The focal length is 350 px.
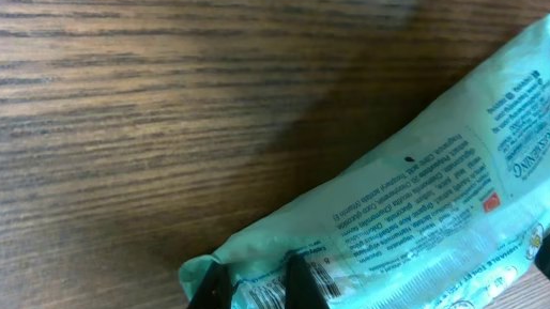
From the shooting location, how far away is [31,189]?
72mm

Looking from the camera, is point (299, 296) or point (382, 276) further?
point (382, 276)

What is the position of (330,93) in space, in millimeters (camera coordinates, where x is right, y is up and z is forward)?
(15, 17, 95)

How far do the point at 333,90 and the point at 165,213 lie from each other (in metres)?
0.055

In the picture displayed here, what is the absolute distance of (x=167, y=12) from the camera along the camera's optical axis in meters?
0.071

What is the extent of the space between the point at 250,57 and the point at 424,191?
56mm

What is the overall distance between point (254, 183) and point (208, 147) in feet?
0.057

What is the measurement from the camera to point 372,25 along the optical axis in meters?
0.092

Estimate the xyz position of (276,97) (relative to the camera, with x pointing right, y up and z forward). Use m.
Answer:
(0.000, 0.014, 0.088)

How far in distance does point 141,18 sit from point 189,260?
62 millimetres

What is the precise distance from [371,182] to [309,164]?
19mm

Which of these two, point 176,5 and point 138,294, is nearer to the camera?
point 176,5

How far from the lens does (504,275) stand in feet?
0.365

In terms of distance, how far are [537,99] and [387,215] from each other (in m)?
0.053

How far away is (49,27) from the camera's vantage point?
2.49 inches

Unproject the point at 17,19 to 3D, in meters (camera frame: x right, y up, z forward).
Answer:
(-0.046, 0.024, 0.061)

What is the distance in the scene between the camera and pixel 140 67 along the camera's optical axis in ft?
0.238

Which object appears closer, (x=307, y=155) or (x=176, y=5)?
(x=176, y=5)

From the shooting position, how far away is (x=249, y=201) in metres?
0.097

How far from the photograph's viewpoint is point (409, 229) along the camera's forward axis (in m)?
0.092

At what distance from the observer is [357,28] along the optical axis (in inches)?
3.58
